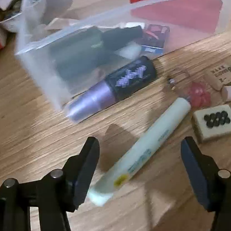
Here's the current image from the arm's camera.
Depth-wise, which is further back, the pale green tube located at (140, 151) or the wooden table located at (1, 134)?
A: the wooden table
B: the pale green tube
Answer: A
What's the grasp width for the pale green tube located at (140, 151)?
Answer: 0.016 m
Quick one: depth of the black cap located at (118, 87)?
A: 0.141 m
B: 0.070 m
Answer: A
